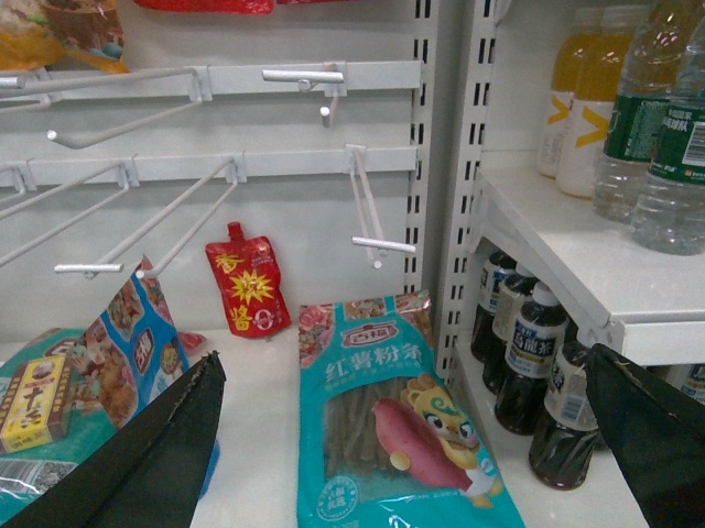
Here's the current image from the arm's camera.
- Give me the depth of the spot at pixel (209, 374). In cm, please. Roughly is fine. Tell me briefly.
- Estimated at 9 centimeters.
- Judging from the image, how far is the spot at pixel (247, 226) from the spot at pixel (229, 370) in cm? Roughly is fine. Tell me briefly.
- Estimated: 20 centimeters.
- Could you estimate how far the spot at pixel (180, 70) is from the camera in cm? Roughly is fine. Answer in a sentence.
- Its depth is about 47 centimeters.
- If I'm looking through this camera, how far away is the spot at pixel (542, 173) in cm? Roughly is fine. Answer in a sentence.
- It's about 57 centimeters away.
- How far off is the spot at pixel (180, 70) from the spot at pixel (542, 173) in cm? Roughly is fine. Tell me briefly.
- Looks like 45 centimeters.
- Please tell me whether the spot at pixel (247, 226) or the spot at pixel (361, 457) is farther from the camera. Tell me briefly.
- The spot at pixel (247, 226), by depth.
